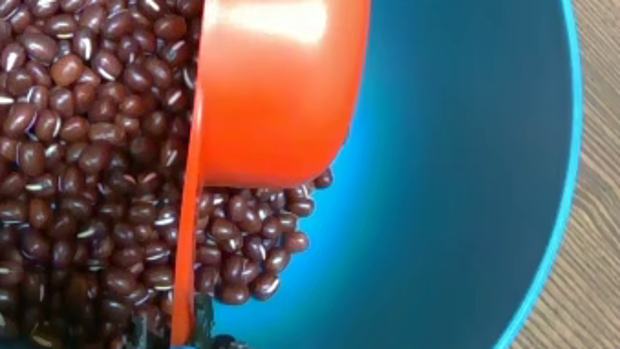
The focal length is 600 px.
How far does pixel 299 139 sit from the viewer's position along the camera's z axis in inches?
4.25

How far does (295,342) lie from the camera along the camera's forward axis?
14.3 centimetres

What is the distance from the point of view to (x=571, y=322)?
0.27 meters

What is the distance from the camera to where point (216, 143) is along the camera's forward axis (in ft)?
0.35

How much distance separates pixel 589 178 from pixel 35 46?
24.4 centimetres

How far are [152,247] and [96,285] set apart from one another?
0.02 m

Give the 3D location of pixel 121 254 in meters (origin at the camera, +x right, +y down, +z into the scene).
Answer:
(-0.045, 0.019, 0.137)

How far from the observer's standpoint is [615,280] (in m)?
0.28

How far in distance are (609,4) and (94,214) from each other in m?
0.27

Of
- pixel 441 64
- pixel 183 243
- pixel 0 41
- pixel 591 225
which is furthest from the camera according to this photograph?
pixel 591 225

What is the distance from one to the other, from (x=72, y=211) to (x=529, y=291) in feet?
0.31

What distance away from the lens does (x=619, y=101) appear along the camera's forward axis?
301mm

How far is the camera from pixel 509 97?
143 mm

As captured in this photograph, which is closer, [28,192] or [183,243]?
[183,243]

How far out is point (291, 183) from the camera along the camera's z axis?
0.12 m

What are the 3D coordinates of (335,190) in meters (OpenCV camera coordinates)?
(0.006, 0.005, 0.173)

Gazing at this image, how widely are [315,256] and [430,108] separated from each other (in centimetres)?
4.9

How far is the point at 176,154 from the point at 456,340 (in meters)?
0.07

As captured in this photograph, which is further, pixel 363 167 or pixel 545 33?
pixel 363 167

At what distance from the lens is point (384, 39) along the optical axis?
0.552ft

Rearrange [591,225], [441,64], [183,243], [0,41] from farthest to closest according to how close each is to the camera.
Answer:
[591,225] > [441,64] > [0,41] > [183,243]

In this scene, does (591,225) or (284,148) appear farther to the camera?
(591,225)

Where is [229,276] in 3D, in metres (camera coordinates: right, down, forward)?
(-0.021, 0.026, 0.154)
